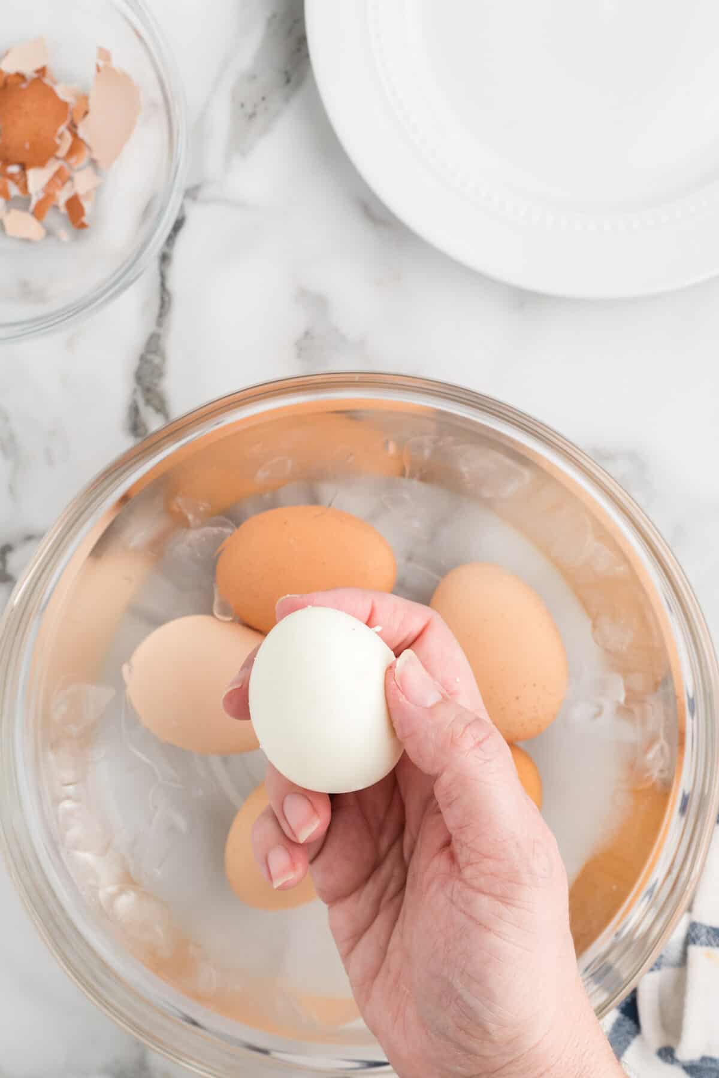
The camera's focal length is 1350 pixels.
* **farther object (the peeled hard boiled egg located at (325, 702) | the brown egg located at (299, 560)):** brown egg
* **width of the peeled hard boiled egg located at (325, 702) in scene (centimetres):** 3.7
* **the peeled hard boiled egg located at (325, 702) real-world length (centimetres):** 5.2
